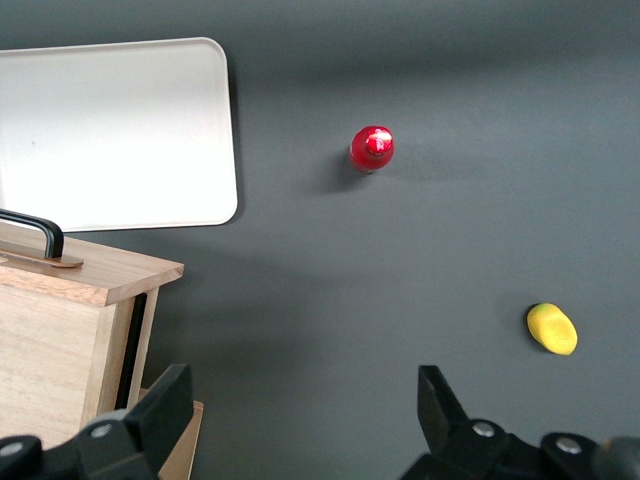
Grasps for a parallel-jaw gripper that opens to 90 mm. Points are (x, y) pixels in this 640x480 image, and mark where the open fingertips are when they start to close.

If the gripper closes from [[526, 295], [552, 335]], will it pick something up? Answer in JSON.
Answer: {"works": false, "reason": "finger_hits_object"}

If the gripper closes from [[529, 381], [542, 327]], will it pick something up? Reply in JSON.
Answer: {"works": false, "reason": "finger_hits_object"}

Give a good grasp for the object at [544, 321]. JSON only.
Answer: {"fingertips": [[545, 351], [549, 298]]}

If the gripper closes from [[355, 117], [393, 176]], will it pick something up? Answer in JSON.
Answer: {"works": true}

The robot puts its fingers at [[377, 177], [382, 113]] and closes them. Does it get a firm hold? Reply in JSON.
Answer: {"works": true}

